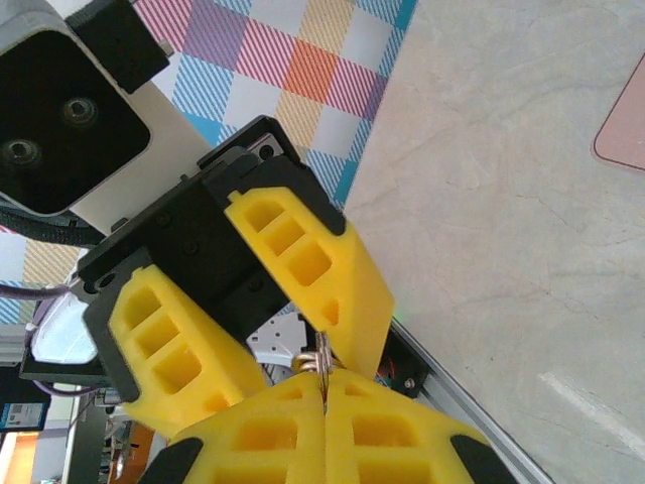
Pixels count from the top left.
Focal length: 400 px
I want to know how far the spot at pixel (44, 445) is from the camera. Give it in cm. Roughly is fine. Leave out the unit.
361
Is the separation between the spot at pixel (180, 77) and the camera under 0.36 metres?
No.
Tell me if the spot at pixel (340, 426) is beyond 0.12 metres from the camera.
No.
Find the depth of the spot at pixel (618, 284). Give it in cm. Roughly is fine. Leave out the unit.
35
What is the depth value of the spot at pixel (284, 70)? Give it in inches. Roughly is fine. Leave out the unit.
28
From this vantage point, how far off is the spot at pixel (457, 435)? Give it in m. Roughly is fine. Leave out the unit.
0.06
